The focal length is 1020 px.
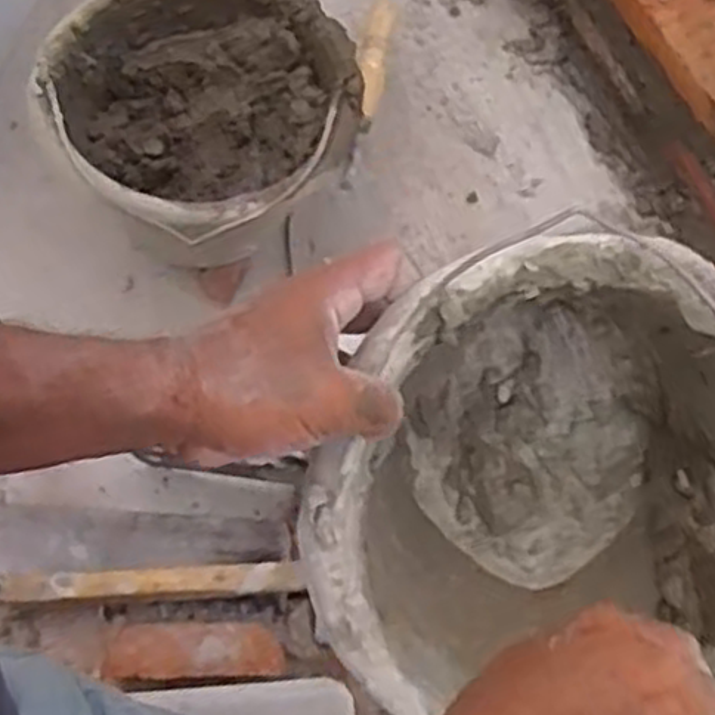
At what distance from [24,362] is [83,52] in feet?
1.488

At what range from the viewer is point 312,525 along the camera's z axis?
498mm

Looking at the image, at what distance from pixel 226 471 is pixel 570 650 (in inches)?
17.57

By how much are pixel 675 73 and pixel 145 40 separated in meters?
0.440

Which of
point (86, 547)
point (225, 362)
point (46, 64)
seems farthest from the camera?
point (86, 547)

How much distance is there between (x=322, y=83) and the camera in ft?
2.553

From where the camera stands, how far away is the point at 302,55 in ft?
2.610

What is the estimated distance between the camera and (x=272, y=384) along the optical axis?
0.432 meters

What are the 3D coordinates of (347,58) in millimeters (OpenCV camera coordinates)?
(-7, -234, 774)

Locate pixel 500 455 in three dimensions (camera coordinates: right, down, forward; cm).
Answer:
(8.3, 5.5, 63.0)

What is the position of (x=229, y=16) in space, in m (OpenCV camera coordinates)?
(-0.107, -0.287, 0.824)

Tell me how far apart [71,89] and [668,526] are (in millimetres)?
533

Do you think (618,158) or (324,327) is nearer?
(324,327)

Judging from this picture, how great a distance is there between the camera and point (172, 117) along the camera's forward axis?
2.737 feet

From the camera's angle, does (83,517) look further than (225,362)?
Yes

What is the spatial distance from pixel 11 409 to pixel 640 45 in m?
0.664

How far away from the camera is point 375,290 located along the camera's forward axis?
0.469 m

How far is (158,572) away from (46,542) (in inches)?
4.11

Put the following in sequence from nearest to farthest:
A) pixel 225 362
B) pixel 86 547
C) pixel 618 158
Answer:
1. pixel 225 362
2. pixel 86 547
3. pixel 618 158

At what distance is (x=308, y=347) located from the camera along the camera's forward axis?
449mm

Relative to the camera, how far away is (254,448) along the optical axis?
442mm

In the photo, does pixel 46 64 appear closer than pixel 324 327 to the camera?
No

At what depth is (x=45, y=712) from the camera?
1.698 ft
